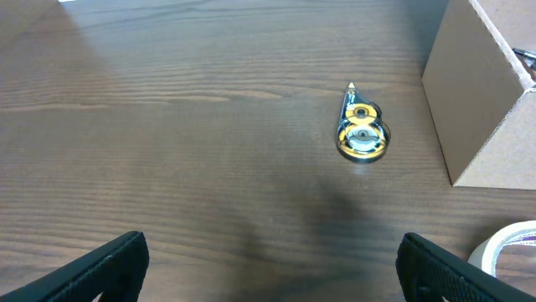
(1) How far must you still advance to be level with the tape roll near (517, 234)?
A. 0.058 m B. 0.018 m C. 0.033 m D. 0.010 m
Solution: A.
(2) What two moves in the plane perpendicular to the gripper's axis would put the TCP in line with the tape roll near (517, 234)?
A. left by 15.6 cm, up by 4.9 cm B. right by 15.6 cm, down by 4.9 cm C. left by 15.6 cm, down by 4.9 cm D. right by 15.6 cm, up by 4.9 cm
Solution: B.
